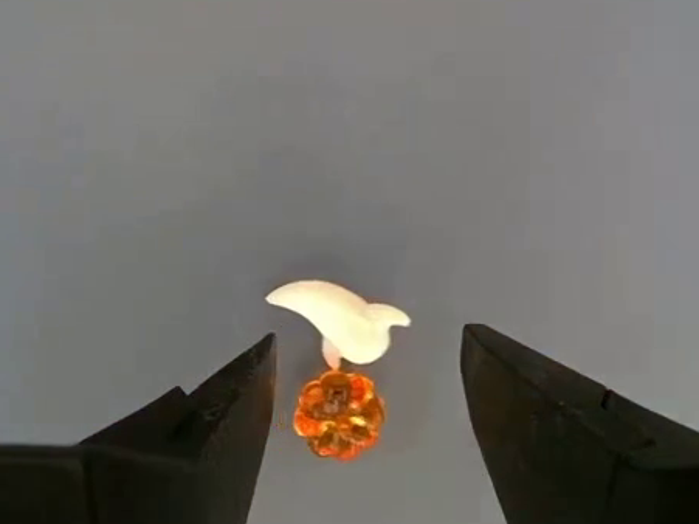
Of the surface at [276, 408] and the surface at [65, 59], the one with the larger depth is the surface at [276, 408].
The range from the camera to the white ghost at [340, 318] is 12.2 centimetres.
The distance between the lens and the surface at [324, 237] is 13.3 centimetres.
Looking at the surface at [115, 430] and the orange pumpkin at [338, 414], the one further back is the orange pumpkin at [338, 414].
